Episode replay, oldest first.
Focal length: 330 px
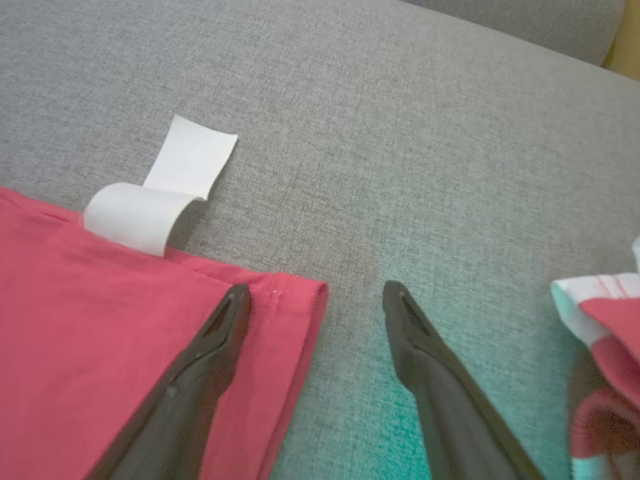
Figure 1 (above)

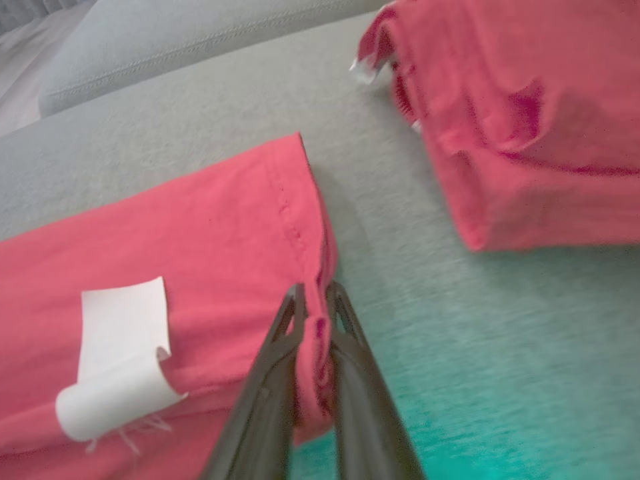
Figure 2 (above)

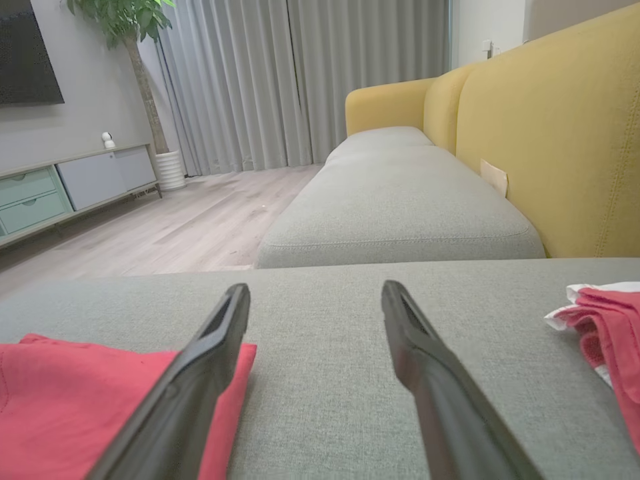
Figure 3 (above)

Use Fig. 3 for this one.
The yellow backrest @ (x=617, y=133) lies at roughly 0.460 m from the camera.
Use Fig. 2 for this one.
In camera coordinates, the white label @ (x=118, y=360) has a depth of 0.100 m.
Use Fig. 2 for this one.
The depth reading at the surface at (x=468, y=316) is 0.100 m.
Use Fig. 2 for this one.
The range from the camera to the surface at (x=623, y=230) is 0.088 m.
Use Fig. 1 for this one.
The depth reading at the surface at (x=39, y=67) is 0.138 m.
